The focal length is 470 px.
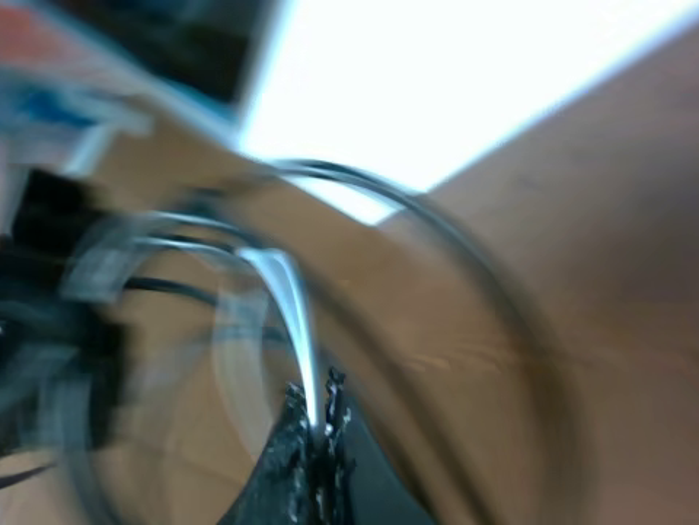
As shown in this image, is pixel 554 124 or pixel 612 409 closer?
pixel 612 409

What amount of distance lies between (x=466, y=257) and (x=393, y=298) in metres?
0.180

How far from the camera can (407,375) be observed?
1.968 ft

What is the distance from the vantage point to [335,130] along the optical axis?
0.823 meters

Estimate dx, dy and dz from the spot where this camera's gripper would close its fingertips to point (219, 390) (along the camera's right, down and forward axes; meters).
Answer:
(-0.246, 0.214, 0.808)

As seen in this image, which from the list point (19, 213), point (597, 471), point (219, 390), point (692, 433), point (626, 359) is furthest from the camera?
point (219, 390)

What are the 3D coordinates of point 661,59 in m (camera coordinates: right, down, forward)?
(0.293, -0.192, 0.472)

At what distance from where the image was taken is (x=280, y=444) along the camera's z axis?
76 mm

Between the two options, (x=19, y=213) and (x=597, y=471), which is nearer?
(x=19, y=213)

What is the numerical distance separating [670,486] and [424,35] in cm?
51.1

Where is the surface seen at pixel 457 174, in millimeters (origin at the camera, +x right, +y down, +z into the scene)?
(173, -142, 782)

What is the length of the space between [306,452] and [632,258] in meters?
0.381

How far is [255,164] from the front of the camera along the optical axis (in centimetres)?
101.8

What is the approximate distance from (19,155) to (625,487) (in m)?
1.026

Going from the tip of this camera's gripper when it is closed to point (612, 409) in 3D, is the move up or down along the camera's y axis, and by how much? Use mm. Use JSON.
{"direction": "down", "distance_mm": 63}

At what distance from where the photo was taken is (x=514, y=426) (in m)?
0.399

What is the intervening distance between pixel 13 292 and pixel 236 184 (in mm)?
855

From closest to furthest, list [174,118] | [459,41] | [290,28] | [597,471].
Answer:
[597,471] → [459,41] → [290,28] → [174,118]

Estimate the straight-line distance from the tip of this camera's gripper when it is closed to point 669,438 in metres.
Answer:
0.283

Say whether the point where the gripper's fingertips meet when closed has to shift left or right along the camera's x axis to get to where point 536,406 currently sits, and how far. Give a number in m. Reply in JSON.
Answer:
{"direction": "right", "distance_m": 0.157}

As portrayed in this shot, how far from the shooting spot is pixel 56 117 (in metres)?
0.881

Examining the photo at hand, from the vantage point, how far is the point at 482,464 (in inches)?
16.09

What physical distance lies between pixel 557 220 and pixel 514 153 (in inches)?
7.33

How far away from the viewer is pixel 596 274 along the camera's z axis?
40.7 cm

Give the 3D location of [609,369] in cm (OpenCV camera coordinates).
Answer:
(18.1, 7.5, 34.9)

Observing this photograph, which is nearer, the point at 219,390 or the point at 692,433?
the point at 692,433

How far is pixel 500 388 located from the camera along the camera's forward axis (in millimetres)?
437
